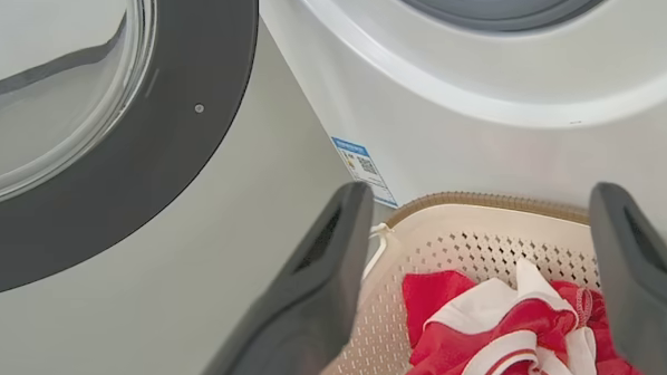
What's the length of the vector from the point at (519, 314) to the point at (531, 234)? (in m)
0.096 m
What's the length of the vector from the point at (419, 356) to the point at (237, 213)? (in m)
0.488 m
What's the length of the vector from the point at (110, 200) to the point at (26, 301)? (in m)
0.547 m
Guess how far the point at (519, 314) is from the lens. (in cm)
41.0 cm
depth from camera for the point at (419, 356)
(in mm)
463 mm
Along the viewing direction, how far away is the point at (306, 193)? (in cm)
85.7 cm
